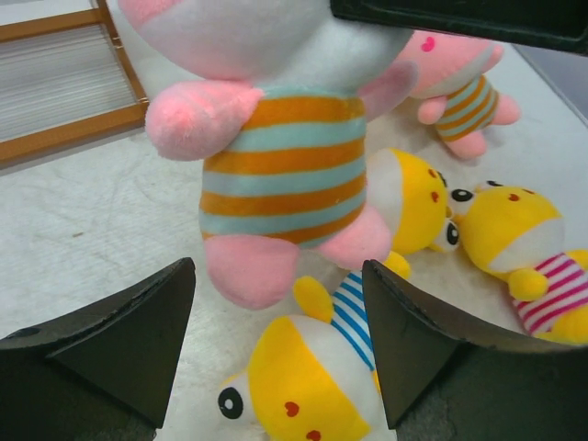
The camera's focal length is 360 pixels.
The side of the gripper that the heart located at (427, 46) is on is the right.
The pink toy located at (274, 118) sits 6 cm from the gripper's fingertips.
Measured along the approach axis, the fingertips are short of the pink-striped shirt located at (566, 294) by 9 cm.
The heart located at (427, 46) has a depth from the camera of 38 cm.
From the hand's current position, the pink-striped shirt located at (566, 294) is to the right.
